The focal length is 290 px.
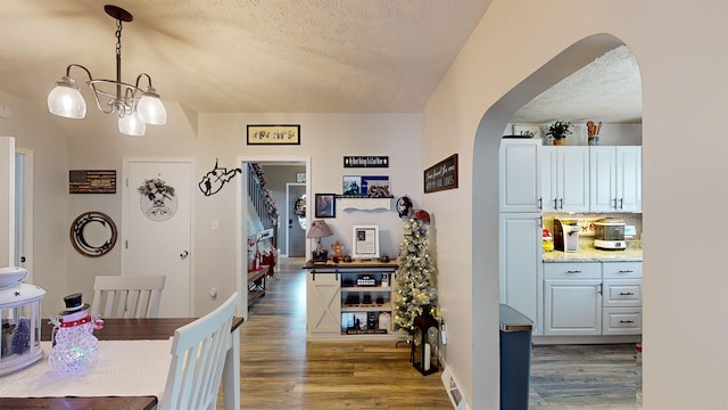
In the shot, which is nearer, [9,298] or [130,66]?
[9,298]

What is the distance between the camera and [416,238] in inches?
110

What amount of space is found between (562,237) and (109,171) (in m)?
5.42

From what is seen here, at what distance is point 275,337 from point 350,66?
2.92 m

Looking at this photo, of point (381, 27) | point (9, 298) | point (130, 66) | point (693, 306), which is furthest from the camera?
point (130, 66)

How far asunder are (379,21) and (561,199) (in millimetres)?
2759

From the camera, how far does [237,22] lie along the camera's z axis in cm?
176

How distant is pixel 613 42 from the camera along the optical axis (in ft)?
3.10

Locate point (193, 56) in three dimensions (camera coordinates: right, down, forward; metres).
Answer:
(-1.27, -1.11, 2.17)

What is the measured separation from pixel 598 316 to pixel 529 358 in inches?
68.2

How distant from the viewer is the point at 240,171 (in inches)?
139

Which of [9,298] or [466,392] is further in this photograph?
[466,392]

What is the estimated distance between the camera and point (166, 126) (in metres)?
3.43

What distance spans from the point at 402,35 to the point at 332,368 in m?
2.77

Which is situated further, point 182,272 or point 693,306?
point 182,272

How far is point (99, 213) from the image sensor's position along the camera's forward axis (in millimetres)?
3584

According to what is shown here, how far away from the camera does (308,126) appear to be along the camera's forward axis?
3529 mm

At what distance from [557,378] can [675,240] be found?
2494 millimetres

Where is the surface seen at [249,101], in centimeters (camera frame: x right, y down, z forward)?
(-124, -111, 314)

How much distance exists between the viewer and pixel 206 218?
3561 mm

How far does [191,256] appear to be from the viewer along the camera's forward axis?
355cm

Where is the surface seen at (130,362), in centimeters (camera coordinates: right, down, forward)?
(-105, 71, 130)

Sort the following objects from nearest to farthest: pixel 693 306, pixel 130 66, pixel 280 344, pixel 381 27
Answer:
pixel 693 306, pixel 381 27, pixel 130 66, pixel 280 344
